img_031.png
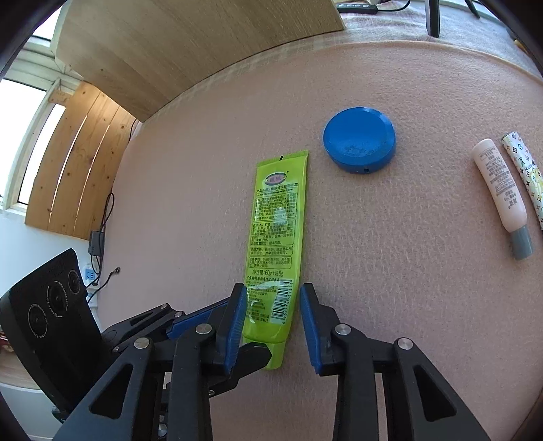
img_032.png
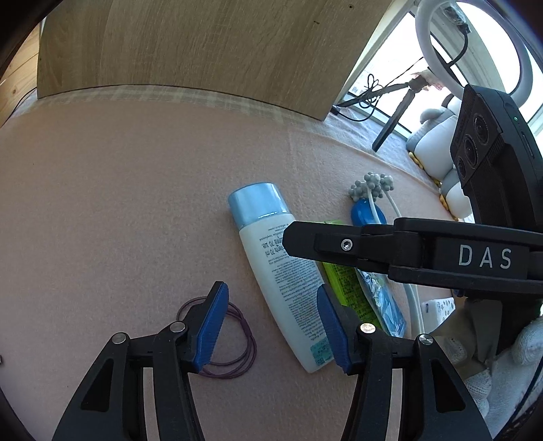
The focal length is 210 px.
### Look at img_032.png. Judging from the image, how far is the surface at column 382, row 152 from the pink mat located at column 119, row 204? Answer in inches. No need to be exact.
I get 17 inches.

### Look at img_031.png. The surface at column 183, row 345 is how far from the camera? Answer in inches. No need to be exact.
Roughly 3 inches.

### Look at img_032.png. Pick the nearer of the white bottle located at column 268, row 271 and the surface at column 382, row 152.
The closer one is the white bottle located at column 268, row 271.

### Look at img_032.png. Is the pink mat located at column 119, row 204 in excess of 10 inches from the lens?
Nope.

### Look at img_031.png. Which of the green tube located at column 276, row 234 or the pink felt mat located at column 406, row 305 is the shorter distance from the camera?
The pink felt mat.

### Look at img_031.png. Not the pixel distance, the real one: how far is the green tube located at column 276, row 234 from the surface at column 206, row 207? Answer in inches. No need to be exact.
Roughly 4 inches.

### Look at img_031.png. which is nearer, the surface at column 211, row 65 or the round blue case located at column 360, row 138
The round blue case located at column 360, row 138, it seems.

